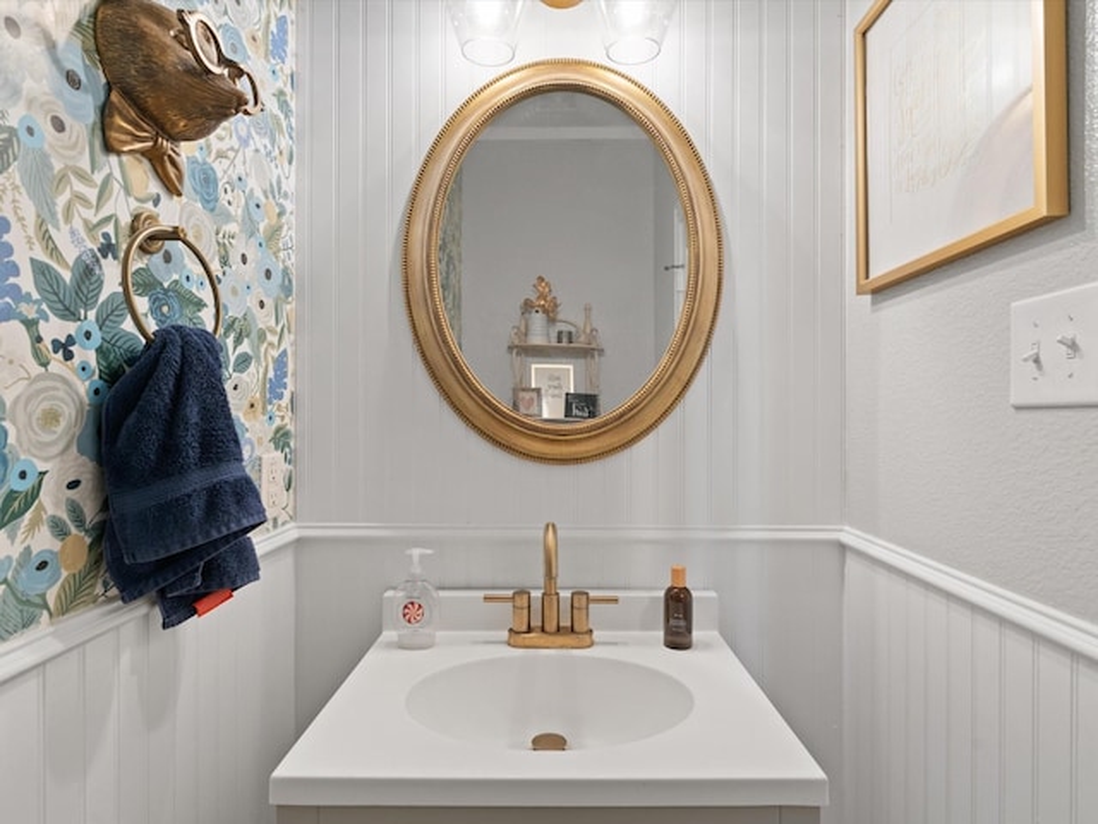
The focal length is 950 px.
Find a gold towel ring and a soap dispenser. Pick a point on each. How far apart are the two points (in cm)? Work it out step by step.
Gold towel ring: pixel (155, 244), depth ≈ 121.1 cm
Soap dispenser: pixel (416, 606), depth ≈ 161.0 cm
Gap in the image plane ≈ 60.6 cm
Depth gap = 161.0 - 121.1 = 39.9 cm
Straight-line distance = √(gap in the image plane² + depth gap²) = √(60.6² + 39.9²) = 72.6 cm
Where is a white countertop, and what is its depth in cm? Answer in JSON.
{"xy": [599, 775], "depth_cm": 118.6}
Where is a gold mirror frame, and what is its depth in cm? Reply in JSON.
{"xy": [431, 290], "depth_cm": 170.2}
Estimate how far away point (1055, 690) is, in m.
1.114
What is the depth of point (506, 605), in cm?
167.5
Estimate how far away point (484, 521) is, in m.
1.713
